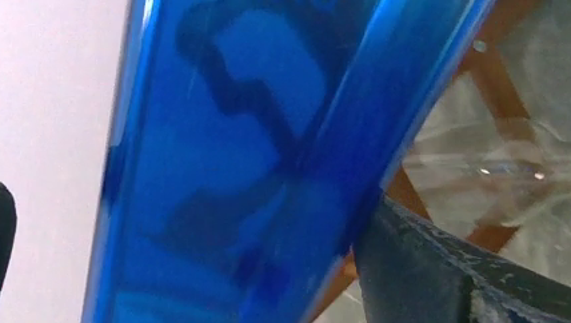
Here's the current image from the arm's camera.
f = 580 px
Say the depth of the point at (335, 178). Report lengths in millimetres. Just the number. 125
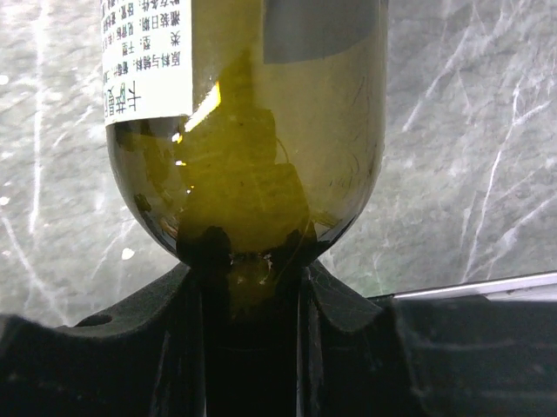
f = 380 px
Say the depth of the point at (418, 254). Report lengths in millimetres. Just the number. 319
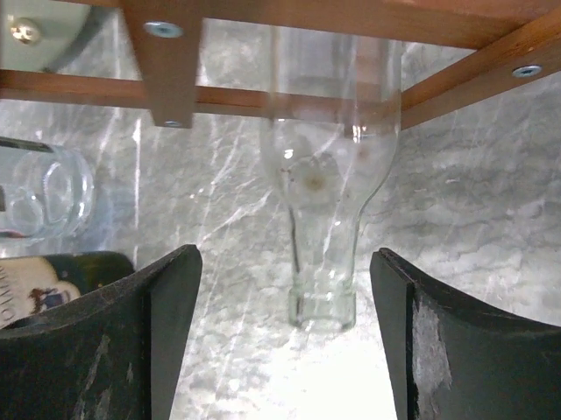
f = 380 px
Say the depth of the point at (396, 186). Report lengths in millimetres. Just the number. 214
